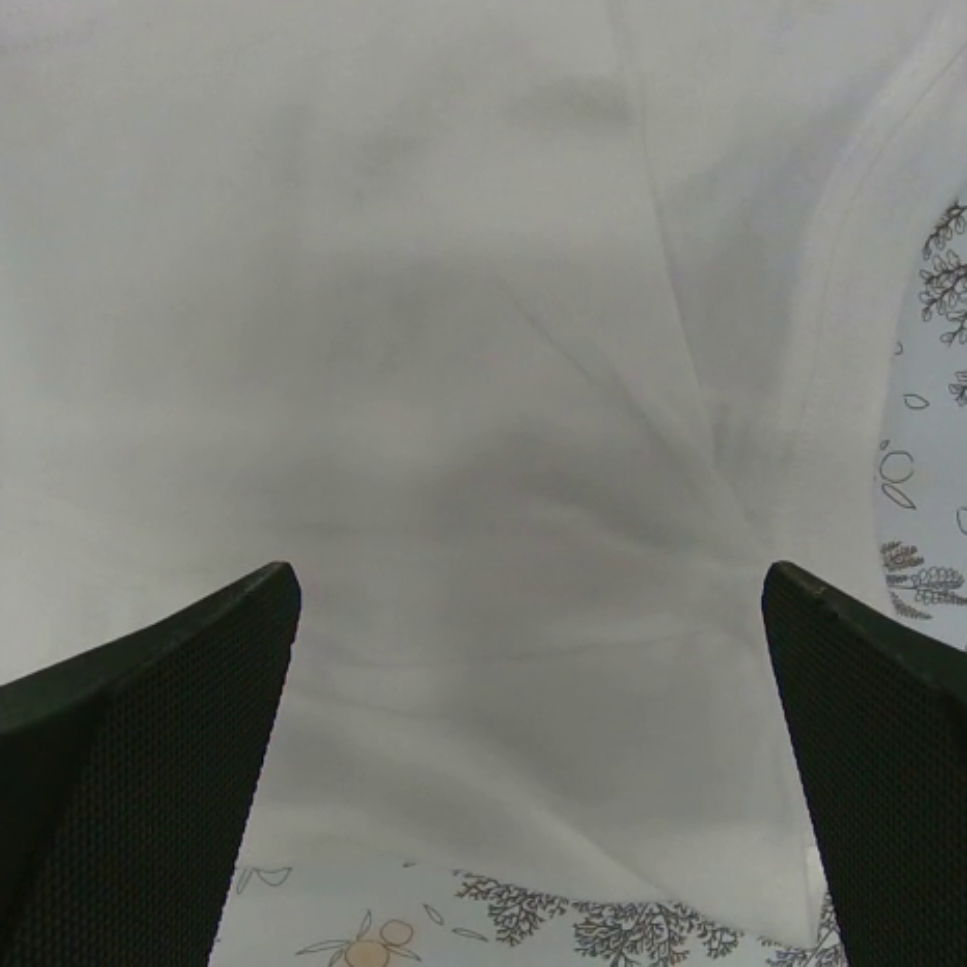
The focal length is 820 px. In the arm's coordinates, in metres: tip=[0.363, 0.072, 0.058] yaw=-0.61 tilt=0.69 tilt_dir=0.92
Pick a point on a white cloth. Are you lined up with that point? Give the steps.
White cloth: at (399, 283)
Spot straight below the gripper: (525, 524)
Error right in the picture ≈ -0.028 m
Error up in the picture ≈ 0.055 m
Picture right, in the arm's axes = (cos(yaw), sin(yaw)) = (cos(-0.61), sin(-0.61)) = (0.820, -0.573)
Picture up, in the arm's axes = (-sin(yaw), cos(yaw)) = (0.573, 0.820)
Move = error right × picture right + error up × picture up = -0.028 × (0.820, -0.573) + 0.055 × (0.573, 0.820) = (0.009, 0.061) m
Target = tip + move = (0.363, 0.072) + (0.009, 0.061) = (0.372, 0.133) m
Distance to move = √(0.009² + 0.061²) = 0.062 m
Lined up (within 0.02 m)? 0.062 ≥ 0.02, so no
